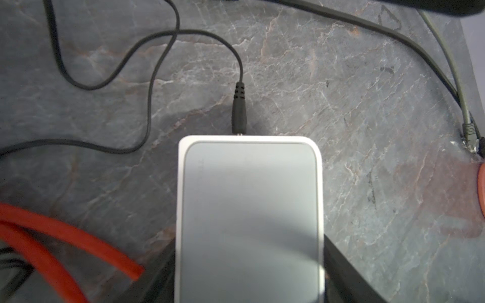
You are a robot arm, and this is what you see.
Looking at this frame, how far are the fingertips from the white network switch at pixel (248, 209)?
About 3.2 centimetres straight-line.
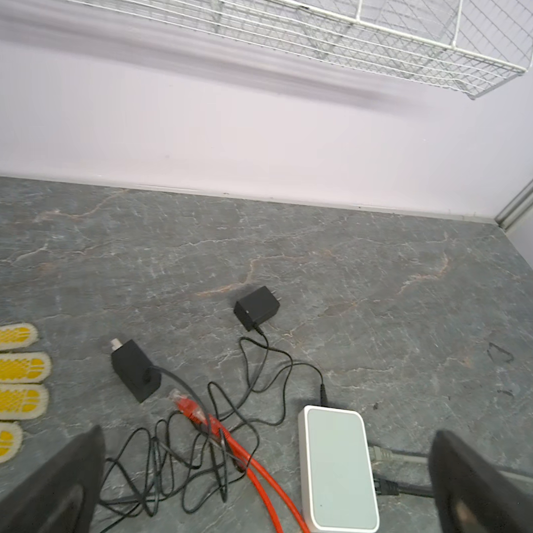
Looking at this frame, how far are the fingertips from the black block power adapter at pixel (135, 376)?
About 27.4 centimetres straight-line.
